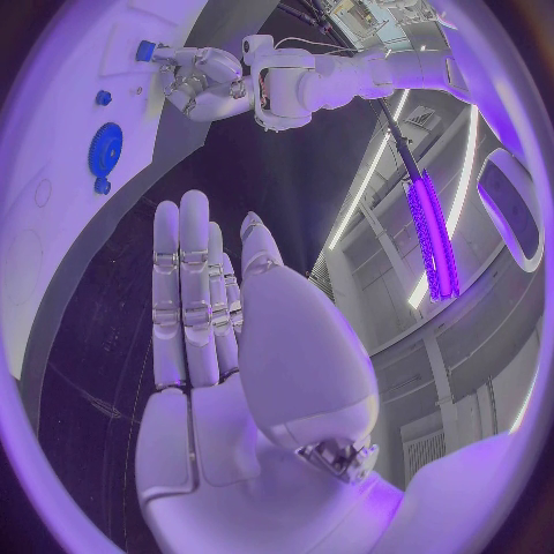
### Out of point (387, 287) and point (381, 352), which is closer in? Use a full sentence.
In the depth comparison of point (387, 287) and point (381, 352), the closer one is point (381, 352).

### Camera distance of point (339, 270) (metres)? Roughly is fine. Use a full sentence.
Point (339, 270) is at a depth of 2.3m.

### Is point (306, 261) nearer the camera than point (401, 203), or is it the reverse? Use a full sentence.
Comparing how far point (306, 261) and point (401, 203) are from the camera, the nearer is point (306, 261).

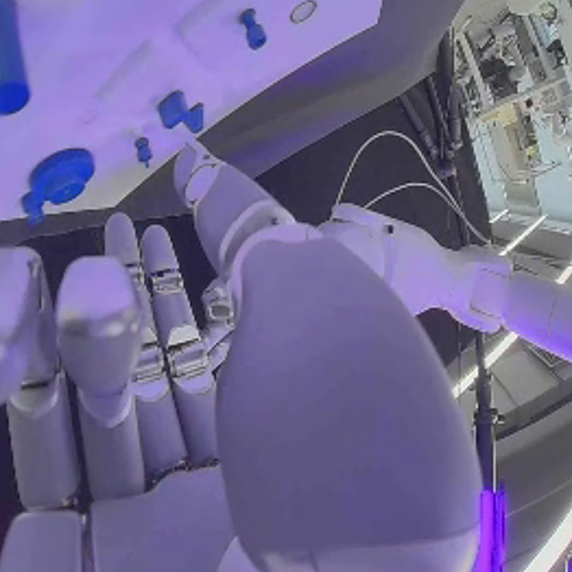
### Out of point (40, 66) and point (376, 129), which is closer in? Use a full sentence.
In the depth comparison of point (40, 66) and point (376, 129), the closer one is point (40, 66).

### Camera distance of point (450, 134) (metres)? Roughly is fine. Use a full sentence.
Point (450, 134) is at a depth of 0.6m.

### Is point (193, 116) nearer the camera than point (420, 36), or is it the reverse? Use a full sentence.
Comparing how far point (193, 116) and point (420, 36) are from the camera, the nearer is point (193, 116).

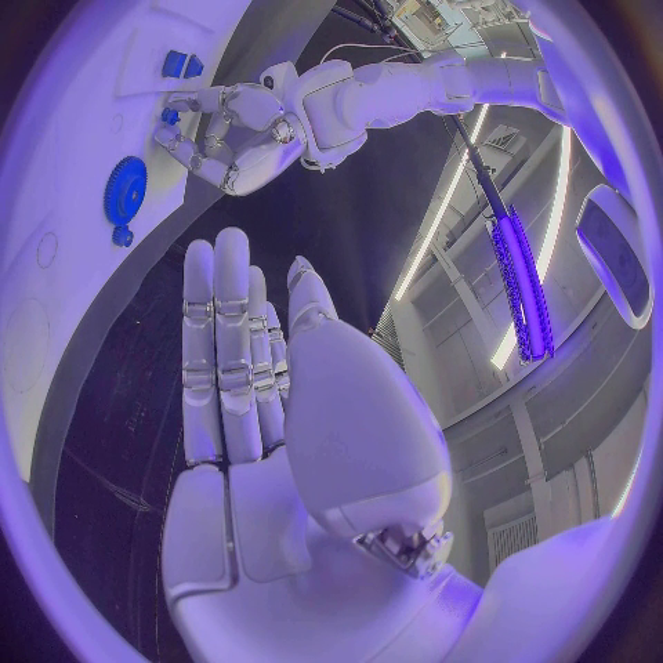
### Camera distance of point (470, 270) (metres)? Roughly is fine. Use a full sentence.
Point (470, 270) is at a depth of 2.3m.

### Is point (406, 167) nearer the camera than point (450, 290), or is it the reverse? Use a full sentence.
Comparing how far point (406, 167) and point (450, 290) are from the camera, the nearer is point (406, 167).

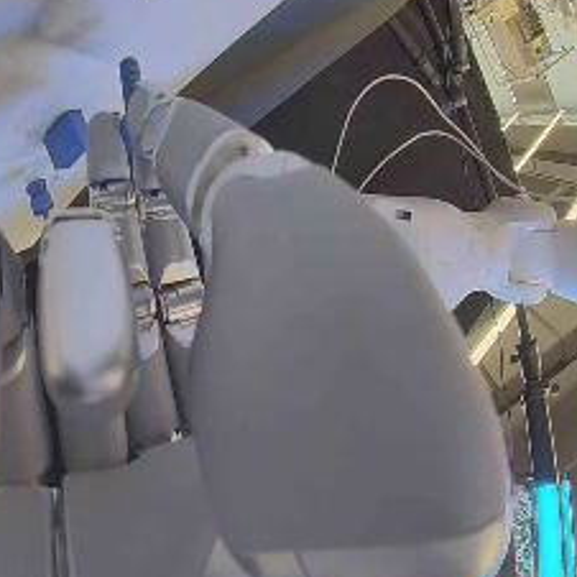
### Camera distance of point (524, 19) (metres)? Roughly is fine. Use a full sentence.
Point (524, 19) is at a depth of 2.5m.

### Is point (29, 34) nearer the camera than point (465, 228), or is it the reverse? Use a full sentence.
Comparing how far point (29, 34) and point (465, 228) are from the camera, the nearer is point (29, 34).

